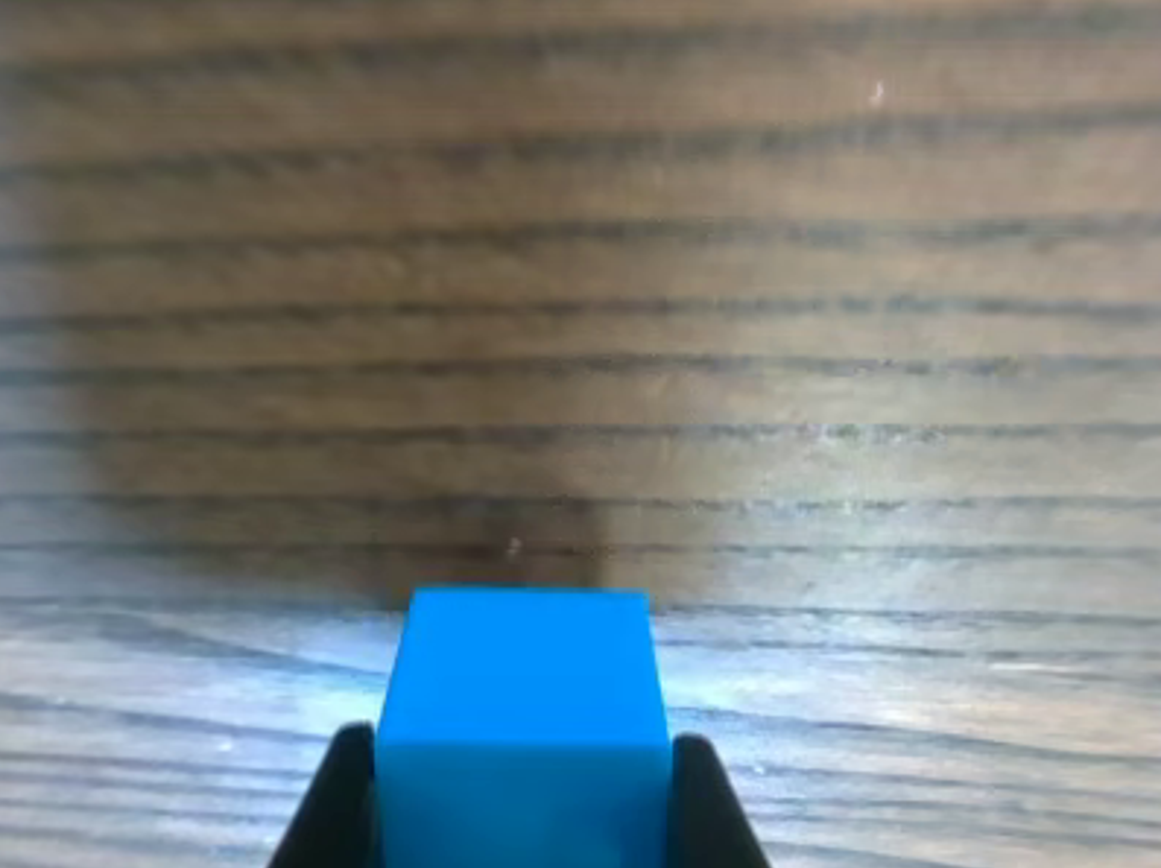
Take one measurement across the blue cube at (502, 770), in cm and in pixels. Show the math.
Physical span ≈ 2.5 cm
Edge pixels: (378, 770), (668, 770)
Span in pixels = 668 - 378 = 290 px
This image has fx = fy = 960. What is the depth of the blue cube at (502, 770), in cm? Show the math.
Distance from the camera = focal length × physical span / span in pixels = 960 × 2.5 / 290 = 8.3 cm
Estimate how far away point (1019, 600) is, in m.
0.12
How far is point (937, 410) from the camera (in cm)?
10.8
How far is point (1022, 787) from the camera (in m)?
0.13
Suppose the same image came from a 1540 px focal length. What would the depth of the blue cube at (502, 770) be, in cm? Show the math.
Distance from the camera = focal length × physical span / span in pixels = 1540 × 2.5 / 290 = 13.3 cm
